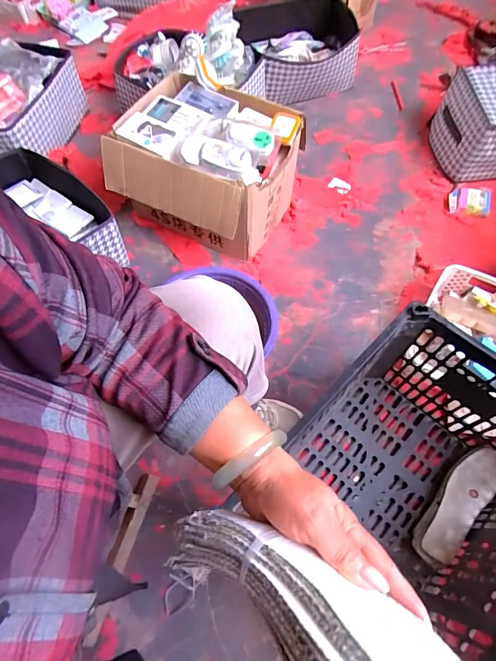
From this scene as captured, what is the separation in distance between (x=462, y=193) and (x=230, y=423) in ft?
3.806

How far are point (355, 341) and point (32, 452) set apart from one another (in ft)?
2.647

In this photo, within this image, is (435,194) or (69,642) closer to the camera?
(69,642)

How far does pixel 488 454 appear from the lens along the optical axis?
728 millimetres

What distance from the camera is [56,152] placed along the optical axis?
1305 millimetres

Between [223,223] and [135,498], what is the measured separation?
2.000 feet

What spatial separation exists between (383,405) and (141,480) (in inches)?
21.05

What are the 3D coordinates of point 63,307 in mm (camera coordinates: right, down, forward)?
(-125, -15, 252)

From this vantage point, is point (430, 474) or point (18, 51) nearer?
point (430, 474)

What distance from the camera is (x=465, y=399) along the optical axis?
0.708 metres

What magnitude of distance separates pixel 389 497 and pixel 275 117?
882 millimetres

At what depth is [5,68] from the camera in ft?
4.159

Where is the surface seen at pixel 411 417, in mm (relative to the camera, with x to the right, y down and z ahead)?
(349, 187, 821)

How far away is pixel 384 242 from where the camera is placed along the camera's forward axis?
42.57 inches

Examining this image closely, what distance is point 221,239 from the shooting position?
3.340 feet

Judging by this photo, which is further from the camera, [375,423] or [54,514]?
[375,423]

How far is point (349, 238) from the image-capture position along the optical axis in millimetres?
1085

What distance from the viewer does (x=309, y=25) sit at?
4.749ft

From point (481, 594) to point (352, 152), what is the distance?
1.205 meters

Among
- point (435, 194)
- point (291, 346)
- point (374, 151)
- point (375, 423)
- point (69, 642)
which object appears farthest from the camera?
point (374, 151)

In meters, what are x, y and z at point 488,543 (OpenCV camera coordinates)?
(0.383, 0.341, 0.612)

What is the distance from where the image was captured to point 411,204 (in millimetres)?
1156

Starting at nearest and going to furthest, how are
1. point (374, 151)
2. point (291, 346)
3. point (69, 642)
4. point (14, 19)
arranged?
point (69, 642) → point (291, 346) → point (374, 151) → point (14, 19)
